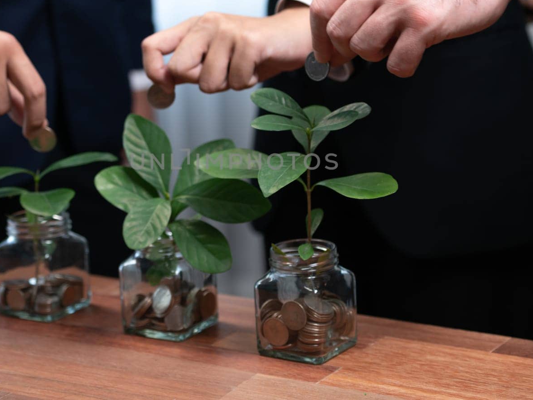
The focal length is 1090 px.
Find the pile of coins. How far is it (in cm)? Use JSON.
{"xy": [305, 322], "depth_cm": 80.2}
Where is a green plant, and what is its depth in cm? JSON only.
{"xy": [296, 161], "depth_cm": 79.5}
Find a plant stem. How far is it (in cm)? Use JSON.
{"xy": [310, 190], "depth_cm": 82.5}
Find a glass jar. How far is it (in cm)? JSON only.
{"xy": [305, 305], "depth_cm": 79.7}
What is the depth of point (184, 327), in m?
0.87
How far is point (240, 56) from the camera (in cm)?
95.7
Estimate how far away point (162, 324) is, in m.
0.87
